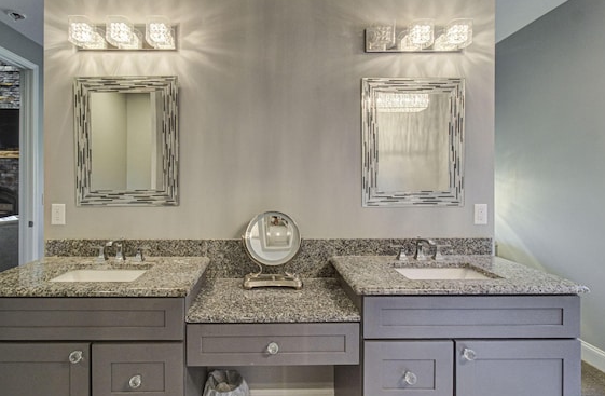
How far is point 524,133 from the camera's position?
3182 millimetres

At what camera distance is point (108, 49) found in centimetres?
188

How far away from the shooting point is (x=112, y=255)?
182cm

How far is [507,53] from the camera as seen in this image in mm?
3429

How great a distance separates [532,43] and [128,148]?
11.0 ft

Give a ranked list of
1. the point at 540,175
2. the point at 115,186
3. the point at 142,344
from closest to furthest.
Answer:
the point at 142,344 < the point at 115,186 < the point at 540,175

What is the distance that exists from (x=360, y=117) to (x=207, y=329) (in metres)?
1.34

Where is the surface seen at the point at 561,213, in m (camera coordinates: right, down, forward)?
(2.05, 0.12, 2.79)

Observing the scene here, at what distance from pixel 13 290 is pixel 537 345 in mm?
2034

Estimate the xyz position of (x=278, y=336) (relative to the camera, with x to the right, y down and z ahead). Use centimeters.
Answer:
(-10, 55, 136)

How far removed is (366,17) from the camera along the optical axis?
1965 millimetres

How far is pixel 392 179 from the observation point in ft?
6.41

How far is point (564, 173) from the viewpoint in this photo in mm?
2754

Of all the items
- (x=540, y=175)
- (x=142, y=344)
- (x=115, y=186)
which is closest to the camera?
(x=142, y=344)

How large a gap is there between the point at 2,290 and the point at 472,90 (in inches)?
95.4

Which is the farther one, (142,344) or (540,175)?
(540,175)

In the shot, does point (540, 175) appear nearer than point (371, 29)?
No

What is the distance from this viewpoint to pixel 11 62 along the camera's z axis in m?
3.00

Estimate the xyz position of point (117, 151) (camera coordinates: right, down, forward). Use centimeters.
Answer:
(-103, -26, 187)

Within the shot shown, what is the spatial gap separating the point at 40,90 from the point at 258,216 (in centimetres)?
292

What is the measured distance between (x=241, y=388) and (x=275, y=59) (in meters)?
1.78

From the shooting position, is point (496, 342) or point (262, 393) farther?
point (262, 393)

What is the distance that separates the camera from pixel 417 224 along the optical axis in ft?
6.46
